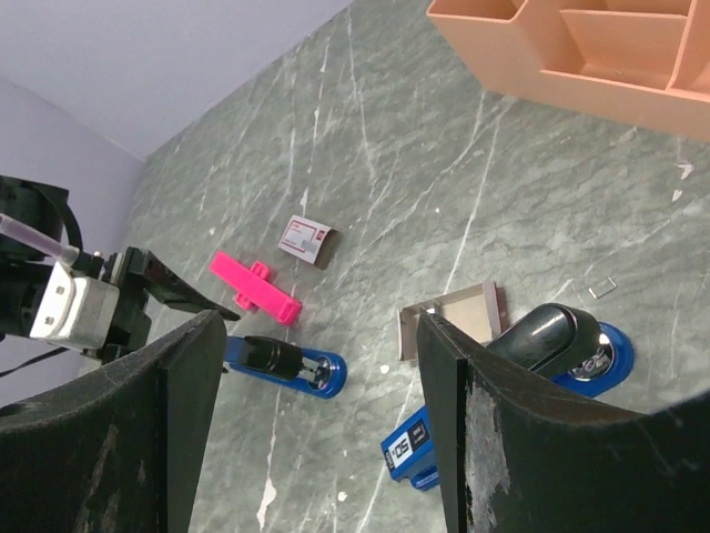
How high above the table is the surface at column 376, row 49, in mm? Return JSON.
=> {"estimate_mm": 0}
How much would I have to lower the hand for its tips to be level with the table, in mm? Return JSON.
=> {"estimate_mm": 185}
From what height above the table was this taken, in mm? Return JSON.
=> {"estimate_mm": 285}
